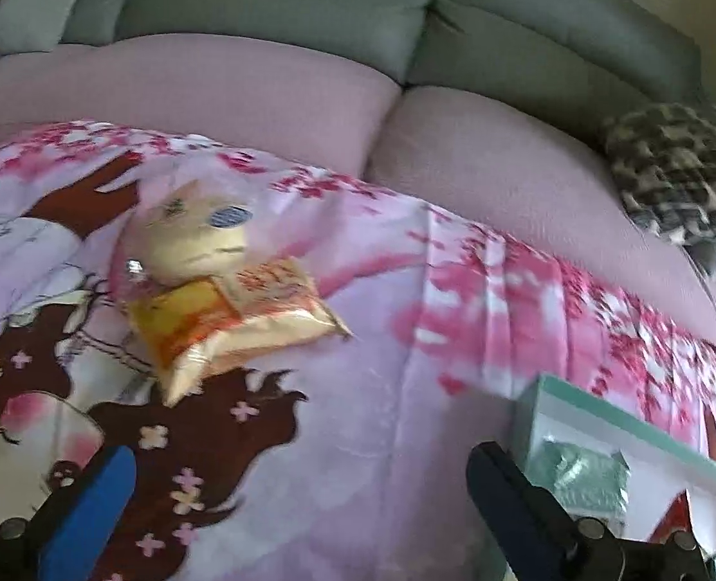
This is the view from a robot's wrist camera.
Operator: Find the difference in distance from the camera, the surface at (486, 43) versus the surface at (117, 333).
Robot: 53.7 centimetres
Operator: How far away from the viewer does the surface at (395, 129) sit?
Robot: 54.1 centimetres
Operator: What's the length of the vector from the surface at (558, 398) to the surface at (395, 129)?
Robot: 45.4 centimetres
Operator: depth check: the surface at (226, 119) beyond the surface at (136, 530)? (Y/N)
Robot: Y
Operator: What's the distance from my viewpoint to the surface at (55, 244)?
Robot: 19.7 centimetres
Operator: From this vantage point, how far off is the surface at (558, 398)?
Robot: 19.6 centimetres
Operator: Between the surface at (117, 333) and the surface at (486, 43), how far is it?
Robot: 88.7 centimetres
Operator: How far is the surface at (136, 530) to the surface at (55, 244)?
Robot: 18.4 centimetres
